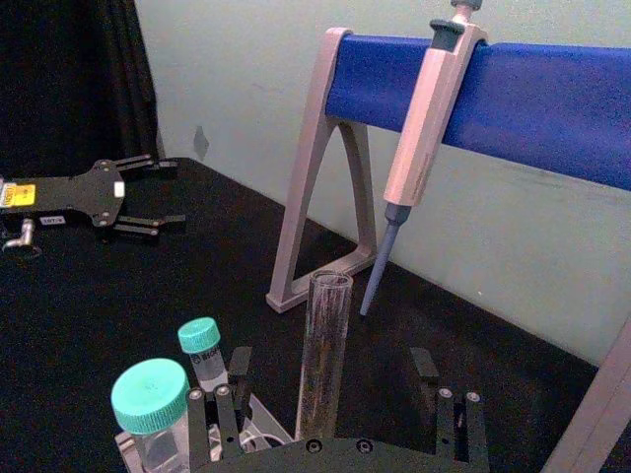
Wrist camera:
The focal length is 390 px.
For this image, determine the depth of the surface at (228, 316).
The range from the camera to the surface at (228, 316) is 0.410m.
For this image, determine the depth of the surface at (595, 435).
The range from the camera to the surface at (595, 435) is 0.217m.
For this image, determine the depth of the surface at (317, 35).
The range from the camera to the surface at (317, 35) is 0.487m.
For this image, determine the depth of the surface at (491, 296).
The range from the camera to the surface at (491, 296) is 0.423m.
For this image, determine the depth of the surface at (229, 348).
The range from the camera to the surface at (229, 348) is 0.370m.
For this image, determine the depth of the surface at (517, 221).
The range from the camera to the surface at (517, 221) is 0.376m.
